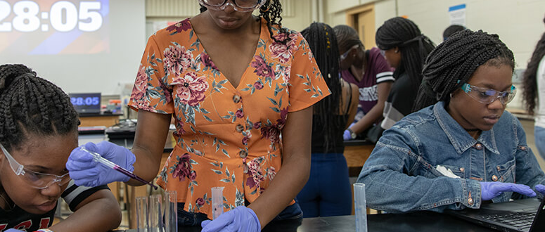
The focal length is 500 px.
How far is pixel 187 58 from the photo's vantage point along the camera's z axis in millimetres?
1071

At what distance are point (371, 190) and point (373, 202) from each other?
27mm

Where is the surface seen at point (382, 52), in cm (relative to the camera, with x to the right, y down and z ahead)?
(69, -40, 321)

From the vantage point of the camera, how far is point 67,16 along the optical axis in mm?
6365

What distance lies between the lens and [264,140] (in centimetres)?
109

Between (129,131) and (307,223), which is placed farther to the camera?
(129,131)

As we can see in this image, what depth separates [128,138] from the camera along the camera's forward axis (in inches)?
110

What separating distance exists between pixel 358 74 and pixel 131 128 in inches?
55.3

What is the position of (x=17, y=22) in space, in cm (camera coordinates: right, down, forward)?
(-336, -124, 622)

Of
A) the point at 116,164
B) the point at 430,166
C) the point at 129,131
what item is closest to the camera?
the point at 116,164

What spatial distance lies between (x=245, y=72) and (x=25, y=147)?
1.55 feet

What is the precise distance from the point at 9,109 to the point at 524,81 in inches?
110

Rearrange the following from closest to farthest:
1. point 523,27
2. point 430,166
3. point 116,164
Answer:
point 116,164
point 430,166
point 523,27

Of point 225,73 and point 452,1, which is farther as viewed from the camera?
point 452,1

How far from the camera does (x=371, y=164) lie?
1.26m

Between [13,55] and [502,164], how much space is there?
6377 millimetres

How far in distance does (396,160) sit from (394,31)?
4.67ft

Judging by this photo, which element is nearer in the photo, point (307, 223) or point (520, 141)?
point (307, 223)

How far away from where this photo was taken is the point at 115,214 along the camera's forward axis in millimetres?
1073

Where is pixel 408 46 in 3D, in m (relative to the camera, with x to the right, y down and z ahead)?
(0.68, -0.35, 2.55)

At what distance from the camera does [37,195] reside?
37.5 inches

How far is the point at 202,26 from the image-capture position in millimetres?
1118

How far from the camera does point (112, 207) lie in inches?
42.6
